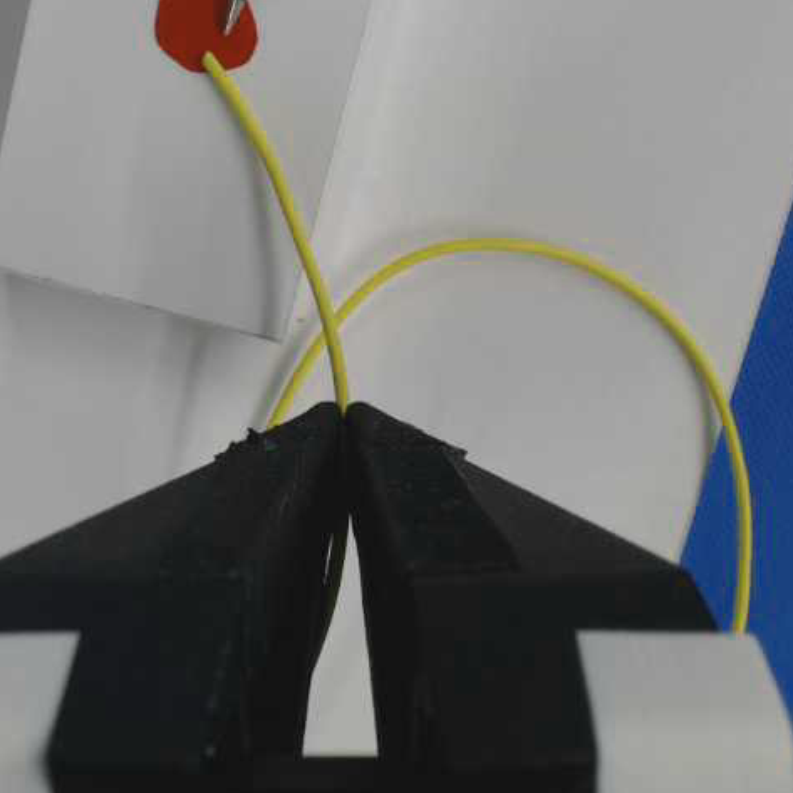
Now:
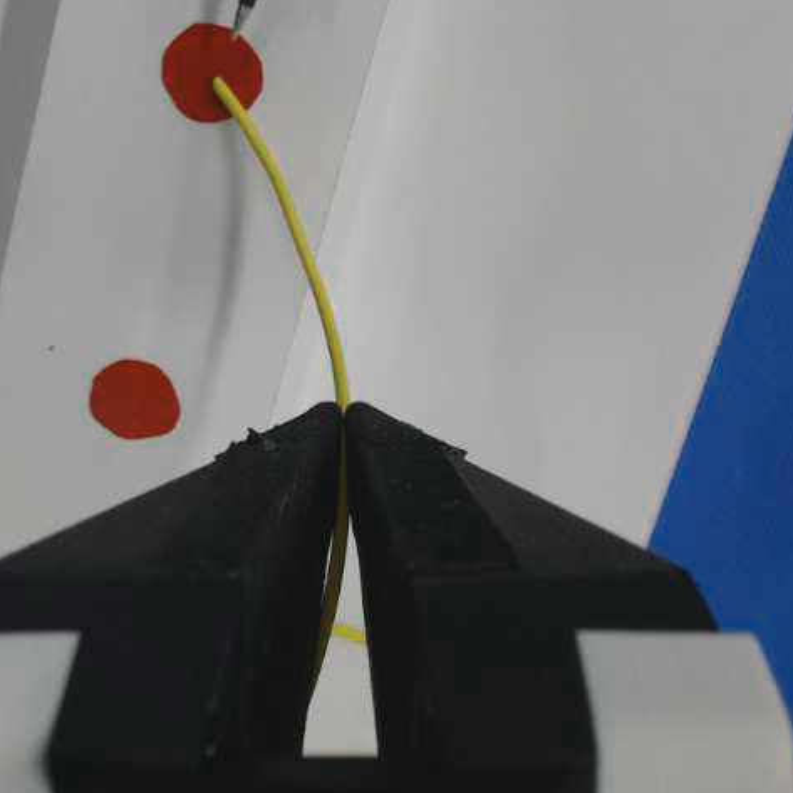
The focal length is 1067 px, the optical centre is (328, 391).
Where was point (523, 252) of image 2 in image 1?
out of view
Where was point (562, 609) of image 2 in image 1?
on the gripper
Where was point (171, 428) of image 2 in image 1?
[247, 60]
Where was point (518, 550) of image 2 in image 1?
on the gripper
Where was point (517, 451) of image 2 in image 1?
[625, 133]
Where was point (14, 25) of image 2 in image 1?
out of view
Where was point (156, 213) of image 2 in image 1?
out of view
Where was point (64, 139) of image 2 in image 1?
out of view
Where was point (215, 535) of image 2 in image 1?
on the gripper
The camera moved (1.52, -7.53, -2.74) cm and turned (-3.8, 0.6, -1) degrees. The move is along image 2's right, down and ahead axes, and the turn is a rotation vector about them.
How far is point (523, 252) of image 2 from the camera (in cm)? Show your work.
In image 1: out of view, so can't triangulate
Depth ≈ 22.0 cm
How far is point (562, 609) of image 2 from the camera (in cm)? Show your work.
In image 1: it moves with the camera, so can't triangulate
Depth ≈ 7.3 cm
